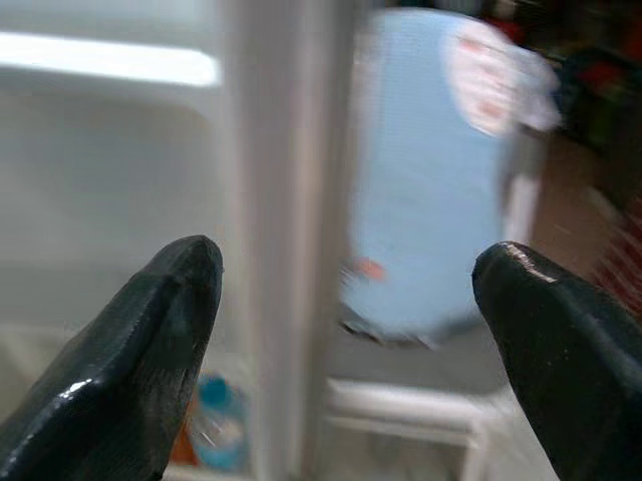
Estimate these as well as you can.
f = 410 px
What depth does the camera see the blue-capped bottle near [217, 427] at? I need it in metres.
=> Maybe 0.442m.
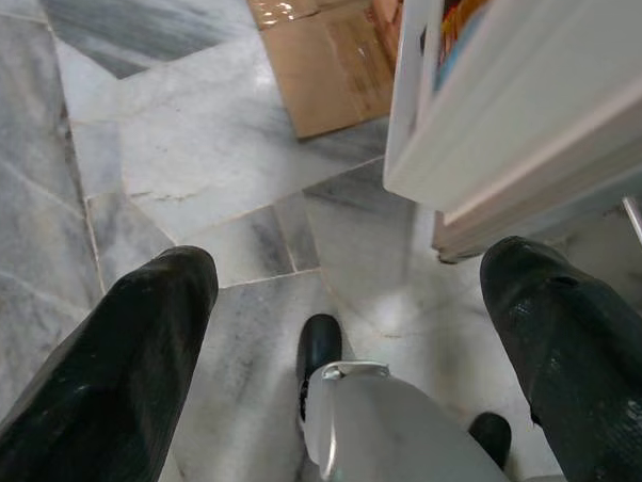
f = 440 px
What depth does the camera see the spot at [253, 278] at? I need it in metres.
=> Maybe 0.681m.
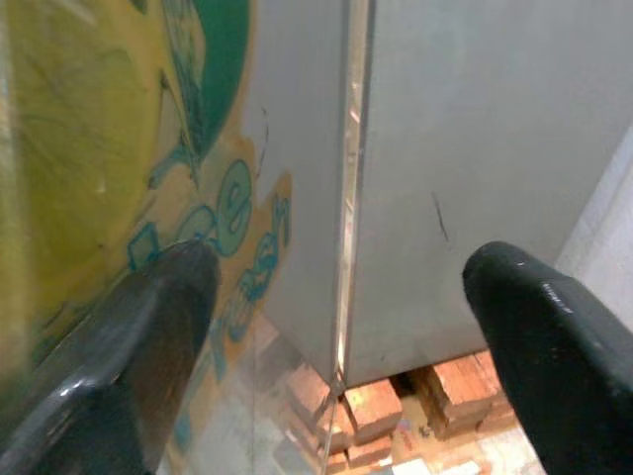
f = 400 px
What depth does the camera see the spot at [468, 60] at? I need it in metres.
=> Maybe 0.419m.
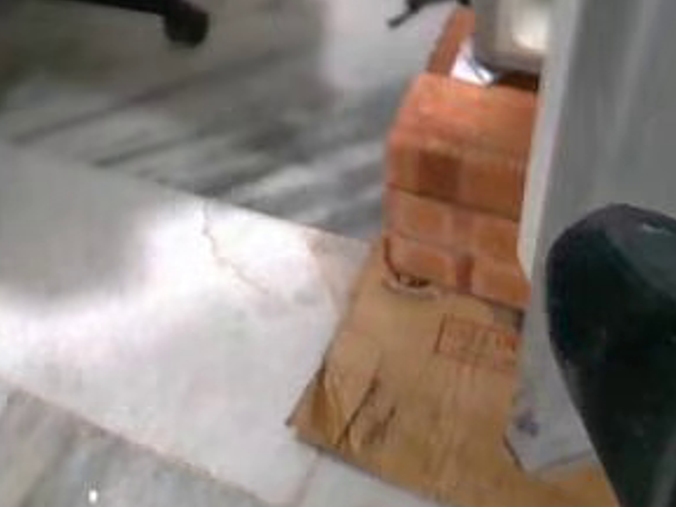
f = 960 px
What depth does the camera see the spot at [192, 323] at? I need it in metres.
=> Maybe 0.955m.
